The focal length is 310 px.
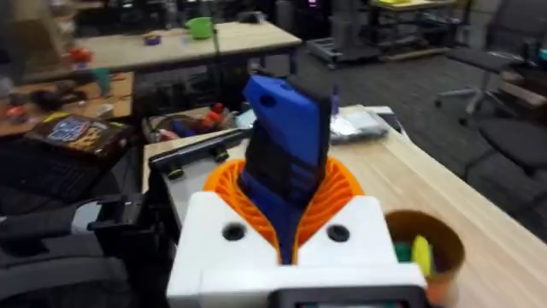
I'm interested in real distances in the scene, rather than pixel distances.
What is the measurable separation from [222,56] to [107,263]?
199.6 cm

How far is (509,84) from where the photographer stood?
9.562 feet

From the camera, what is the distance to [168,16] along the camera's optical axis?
4.20m

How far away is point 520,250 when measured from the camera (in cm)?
61.0

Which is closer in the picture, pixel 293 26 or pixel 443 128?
pixel 443 128

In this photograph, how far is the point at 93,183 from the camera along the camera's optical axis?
33.32 inches

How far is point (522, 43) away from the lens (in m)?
2.62

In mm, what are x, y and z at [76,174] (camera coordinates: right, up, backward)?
(-554, -68, -862)

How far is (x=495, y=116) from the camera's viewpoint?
2.86 m

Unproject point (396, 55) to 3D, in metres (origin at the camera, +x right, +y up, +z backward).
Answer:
(1.622, 1.287, -4.262)

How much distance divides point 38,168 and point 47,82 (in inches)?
48.13

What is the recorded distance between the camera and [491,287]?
0.55 meters

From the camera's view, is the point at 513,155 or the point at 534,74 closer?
the point at 513,155

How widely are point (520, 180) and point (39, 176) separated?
2.63 meters

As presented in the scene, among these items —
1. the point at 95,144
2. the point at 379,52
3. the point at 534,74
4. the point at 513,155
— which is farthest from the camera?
the point at 379,52

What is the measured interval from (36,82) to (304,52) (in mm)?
3566

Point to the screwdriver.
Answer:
(286, 128)

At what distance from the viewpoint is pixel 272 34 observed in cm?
263.5
